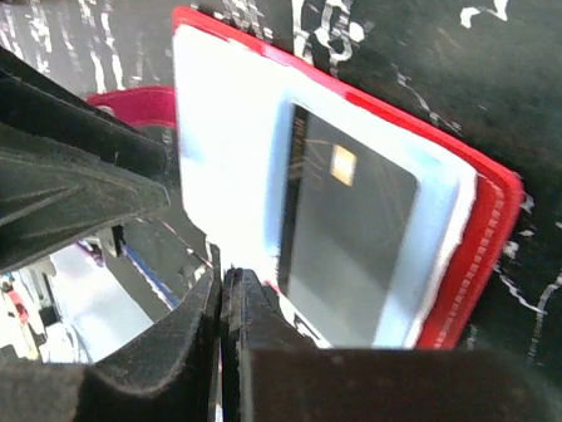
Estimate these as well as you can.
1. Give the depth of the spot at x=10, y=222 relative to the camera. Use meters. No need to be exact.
0.19m from the camera.
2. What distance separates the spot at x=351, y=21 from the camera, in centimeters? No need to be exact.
Estimated at 14cm.
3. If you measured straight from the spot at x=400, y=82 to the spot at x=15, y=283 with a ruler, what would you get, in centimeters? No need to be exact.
Around 104cm, point to point.
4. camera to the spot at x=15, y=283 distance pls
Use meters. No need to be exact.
Roughly 0.98m.
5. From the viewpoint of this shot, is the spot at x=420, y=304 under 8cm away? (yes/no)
No
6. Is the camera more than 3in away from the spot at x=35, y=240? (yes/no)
Yes
